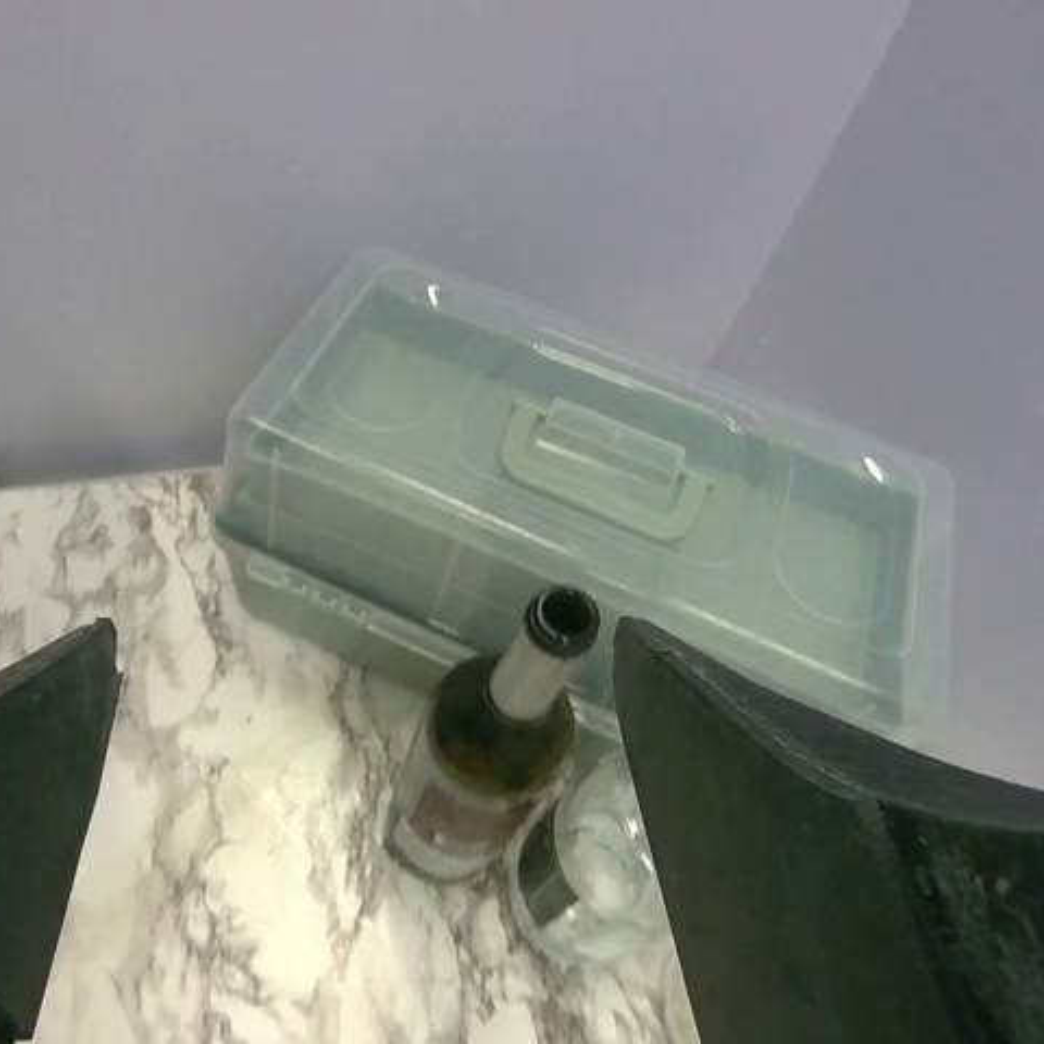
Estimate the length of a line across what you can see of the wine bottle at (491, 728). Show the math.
Actual span ≈ 7.0 cm
Edge pixels: (429, 701), (566, 762)
Apparent span = √((566 - 429)² + (762 - 701)²) = 150 px
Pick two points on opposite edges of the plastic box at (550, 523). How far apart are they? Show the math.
Actual span ≈ 39.8 cm
Edge pixels: (237, 405), (947, 673)
Apparent span = √((947 - 237)² + (673 - 405)²) = 759 px
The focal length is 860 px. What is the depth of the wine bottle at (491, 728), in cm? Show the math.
Depth = focal length × actual span / apparent span = 860 × 7.0 / 150 = 40.1 cm
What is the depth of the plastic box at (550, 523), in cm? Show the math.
Depth = focal length × actual span / apparent span = 860 × 39.8 / 759 = 45.1 cm
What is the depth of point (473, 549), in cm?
46.1
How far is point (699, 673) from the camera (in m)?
0.112
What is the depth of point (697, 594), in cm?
43.6
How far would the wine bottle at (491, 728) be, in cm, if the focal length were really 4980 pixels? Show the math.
Depth = focal length × actual span / apparent span = 4980 × 7.0 / 150 = 232.4 cm
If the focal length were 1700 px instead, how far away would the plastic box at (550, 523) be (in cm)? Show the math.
Depth = focal length × actual span / apparent span = 1700 × 39.8 / 759 = 89.1 cm
